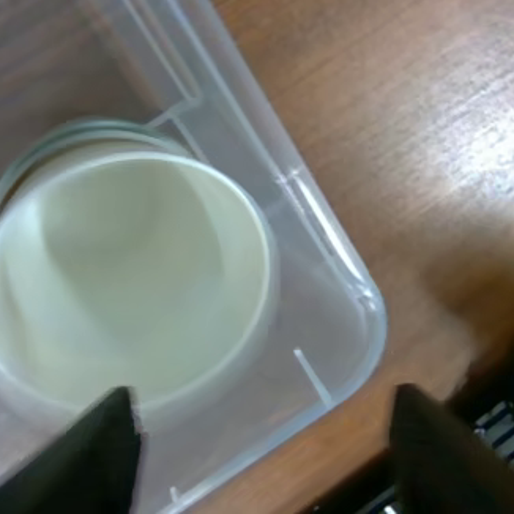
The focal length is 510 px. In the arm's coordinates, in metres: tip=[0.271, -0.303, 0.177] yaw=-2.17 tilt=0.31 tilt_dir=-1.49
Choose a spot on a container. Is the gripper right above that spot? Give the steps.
Container: at (73, 33)
Spot straight below the gripper: (183, 205)
Error right in the picture ≈ -0.048 m
Error up in the picture ≈ 0.083 m
Picture right, in the arm's axes = (cos(yaw), sin(yaw)) = (cos(-2.17), sin(-2.17)) = (-0.564, -0.826)
Picture up, in the arm's axes = (-sin(yaw), cos(yaw)) = (0.826, -0.564)
Move = error right × picture right + error up × picture up = -0.048 × (-0.564, -0.826) + 0.083 × (0.826, -0.564) = (0.096, -0.007) m
Target = tip + move = (0.271, -0.303) + (0.096, -0.007) = (0.367, -0.310) m
Length of the move = √(0.096² + (-0.007)²) = 0.096 m
Lined up (within 0.02 m)? 0.096 ≥ 0.02, so no
